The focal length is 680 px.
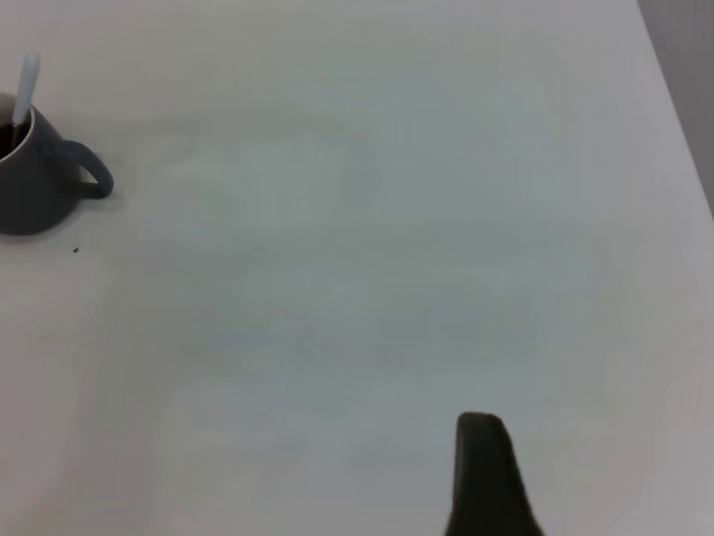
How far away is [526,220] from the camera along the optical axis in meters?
0.56

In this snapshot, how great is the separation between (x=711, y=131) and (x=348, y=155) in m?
0.33

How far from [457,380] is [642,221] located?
0.685ft

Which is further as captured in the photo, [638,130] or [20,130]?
[638,130]

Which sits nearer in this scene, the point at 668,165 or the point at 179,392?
the point at 179,392

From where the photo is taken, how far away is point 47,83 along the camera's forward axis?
646mm

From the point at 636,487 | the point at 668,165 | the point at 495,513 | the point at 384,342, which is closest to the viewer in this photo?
the point at 495,513

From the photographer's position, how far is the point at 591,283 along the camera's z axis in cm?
52.8

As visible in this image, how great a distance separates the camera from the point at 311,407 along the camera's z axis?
0.48 metres

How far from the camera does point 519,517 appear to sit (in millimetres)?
95

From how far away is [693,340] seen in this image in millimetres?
504

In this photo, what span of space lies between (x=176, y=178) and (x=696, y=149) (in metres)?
0.46

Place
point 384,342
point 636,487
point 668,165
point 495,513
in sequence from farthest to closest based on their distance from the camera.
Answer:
point 668,165, point 384,342, point 636,487, point 495,513

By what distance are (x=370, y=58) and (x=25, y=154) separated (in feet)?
1.06

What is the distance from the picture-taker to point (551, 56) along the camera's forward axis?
0.65 m

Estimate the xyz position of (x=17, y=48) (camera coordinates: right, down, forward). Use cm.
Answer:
(-32.6, -22.1, 67.0)

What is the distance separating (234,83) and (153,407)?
31.6cm

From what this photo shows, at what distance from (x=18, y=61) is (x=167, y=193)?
0.750ft

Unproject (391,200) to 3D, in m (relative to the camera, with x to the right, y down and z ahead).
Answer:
(0.034, -0.062, 0.571)

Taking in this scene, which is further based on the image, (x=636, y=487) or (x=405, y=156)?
(x=405, y=156)

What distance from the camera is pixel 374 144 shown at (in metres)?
0.60

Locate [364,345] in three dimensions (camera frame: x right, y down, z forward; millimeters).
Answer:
(10, 54, 506)

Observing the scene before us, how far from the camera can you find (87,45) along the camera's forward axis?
2.196ft
